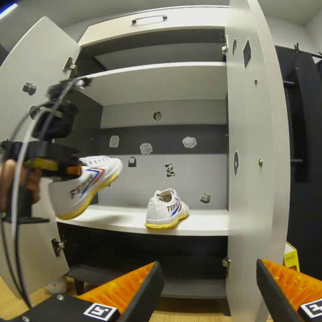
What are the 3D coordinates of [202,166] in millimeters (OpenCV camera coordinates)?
(144, 19, 671)

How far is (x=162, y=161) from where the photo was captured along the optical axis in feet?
2.304

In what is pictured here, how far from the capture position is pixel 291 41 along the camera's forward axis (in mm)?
1266

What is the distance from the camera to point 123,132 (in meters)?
0.743

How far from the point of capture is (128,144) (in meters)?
0.735

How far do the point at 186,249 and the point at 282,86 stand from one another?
67.3cm

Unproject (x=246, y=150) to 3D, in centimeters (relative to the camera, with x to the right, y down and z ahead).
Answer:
(10.8, -1.6, 23.0)

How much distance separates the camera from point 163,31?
0.475 metres

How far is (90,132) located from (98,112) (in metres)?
0.102

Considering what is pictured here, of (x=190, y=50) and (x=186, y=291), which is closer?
(x=186, y=291)

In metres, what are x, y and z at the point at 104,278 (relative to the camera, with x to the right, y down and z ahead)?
(-0.186, 0.364, 0.439)

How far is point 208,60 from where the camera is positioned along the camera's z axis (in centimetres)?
63.7

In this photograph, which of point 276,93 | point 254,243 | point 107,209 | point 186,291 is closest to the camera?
point 276,93

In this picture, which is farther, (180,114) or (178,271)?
(180,114)

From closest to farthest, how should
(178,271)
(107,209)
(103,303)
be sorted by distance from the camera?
1. (103,303)
2. (178,271)
3. (107,209)

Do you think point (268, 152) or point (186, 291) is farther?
point (186, 291)

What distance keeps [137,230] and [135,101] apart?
0.534 metres

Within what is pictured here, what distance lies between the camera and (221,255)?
57.4 centimetres

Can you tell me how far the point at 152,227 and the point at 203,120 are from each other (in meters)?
0.473

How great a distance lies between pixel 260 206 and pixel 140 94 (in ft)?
1.995

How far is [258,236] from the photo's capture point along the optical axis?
0.166 meters

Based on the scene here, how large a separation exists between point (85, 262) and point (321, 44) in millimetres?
2577

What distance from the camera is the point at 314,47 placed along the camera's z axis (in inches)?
47.45
